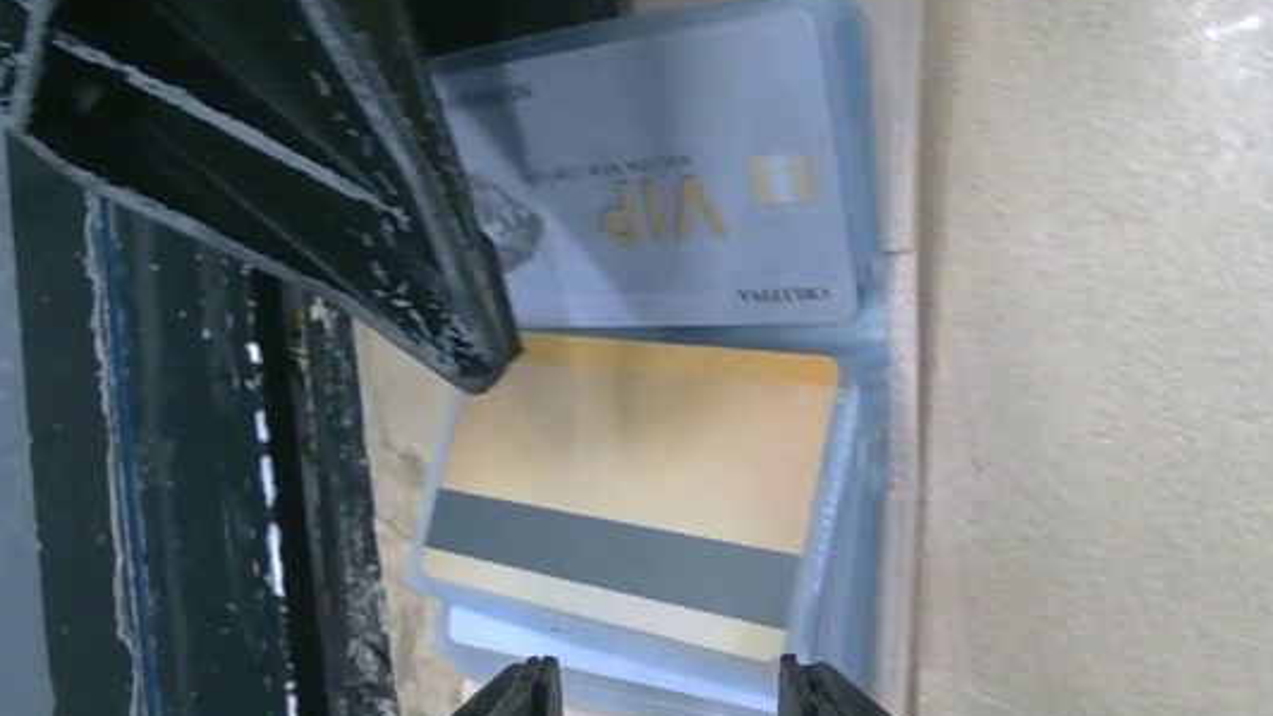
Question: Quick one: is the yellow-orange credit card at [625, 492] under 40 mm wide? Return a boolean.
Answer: false

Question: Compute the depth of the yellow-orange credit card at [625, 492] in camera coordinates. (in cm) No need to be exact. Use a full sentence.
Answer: From where the picture was taken, the yellow-orange credit card at [625, 492] is about 20 cm away.

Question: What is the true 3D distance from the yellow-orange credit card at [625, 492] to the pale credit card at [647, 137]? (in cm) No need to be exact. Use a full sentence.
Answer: The actual distance between the yellow-orange credit card at [625, 492] and the pale credit card at [647, 137] is close to 7 cm.

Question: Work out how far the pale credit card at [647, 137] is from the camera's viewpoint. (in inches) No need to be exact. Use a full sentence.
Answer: Measured from the camera, the pale credit card at [647, 137] is 8 in away.

